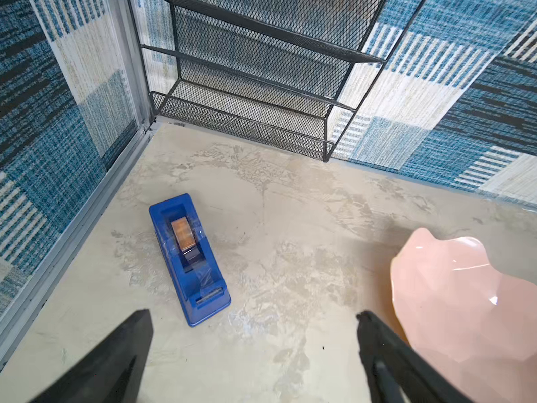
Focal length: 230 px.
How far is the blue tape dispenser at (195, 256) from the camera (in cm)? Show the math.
Real size ≈ 5.6 cm
Endpoints: (168, 267), (211, 251)
Apparent size = √((211 - 168)² + (267 - 251)²) = 46 px
Depth = focal length × real size / apparent size = 230 × 5.6 / 46 = 28.0 cm
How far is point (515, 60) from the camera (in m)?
0.38
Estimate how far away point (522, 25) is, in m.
0.35
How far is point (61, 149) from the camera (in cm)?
34.6
